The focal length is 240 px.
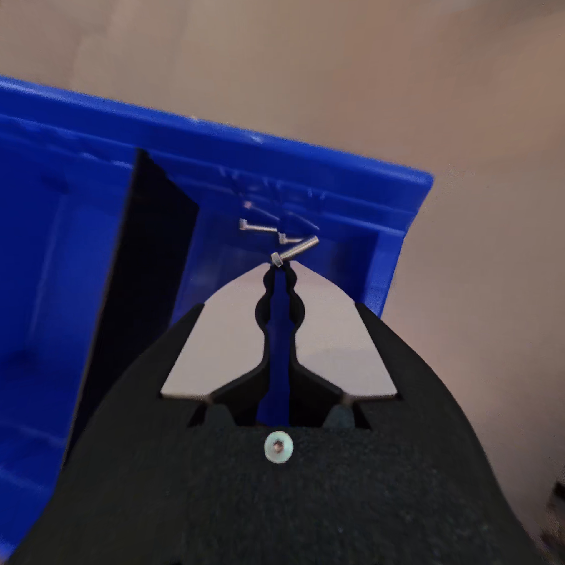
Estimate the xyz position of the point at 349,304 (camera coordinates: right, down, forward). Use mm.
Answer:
(26, 9, 94)

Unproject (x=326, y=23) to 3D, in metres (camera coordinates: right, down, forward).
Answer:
(0.036, -0.208, 0.191)

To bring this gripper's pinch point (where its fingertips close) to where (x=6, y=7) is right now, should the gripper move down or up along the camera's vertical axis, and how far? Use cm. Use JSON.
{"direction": "up", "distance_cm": 24.0}

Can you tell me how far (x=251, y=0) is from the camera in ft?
0.641

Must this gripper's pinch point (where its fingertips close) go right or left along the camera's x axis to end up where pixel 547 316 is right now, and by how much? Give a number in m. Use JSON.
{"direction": "right", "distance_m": 0.203}

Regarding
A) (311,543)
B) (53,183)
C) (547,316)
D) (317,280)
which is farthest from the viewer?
(53,183)

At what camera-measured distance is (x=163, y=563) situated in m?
0.036

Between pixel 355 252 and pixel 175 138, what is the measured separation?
0.415 ft

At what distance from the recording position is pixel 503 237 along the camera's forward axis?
0.598ft

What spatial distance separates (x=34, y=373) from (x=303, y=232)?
26.6 centimetres

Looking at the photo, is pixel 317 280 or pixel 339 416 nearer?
pixel 339 416

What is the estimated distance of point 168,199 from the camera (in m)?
0.153

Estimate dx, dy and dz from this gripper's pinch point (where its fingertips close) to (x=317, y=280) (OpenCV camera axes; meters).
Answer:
(0.017, 0.009, -0.034)

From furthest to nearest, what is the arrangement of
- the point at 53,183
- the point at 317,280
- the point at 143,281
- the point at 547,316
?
1. the point at 53,183
2. the point at 547,316
3. the point at 143,281
4. the point at 317,280

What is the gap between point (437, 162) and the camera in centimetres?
18.6

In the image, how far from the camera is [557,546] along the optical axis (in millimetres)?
180

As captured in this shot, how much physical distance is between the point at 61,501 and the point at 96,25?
33.5 cm

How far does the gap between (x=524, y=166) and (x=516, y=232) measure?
49 mm

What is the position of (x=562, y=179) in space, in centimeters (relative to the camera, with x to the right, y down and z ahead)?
(21.0, -7.7, 17.8)

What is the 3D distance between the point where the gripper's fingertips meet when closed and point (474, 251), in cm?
15.7

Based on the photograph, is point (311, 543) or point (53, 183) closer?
point (311, 543)

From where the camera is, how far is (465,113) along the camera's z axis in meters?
0.183

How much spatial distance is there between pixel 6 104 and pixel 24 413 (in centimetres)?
20.0

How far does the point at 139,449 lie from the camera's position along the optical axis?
5.2 cm

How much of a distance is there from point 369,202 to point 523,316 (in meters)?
0.171

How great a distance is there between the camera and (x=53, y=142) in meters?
0.145

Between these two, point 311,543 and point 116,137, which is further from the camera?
point 116,137
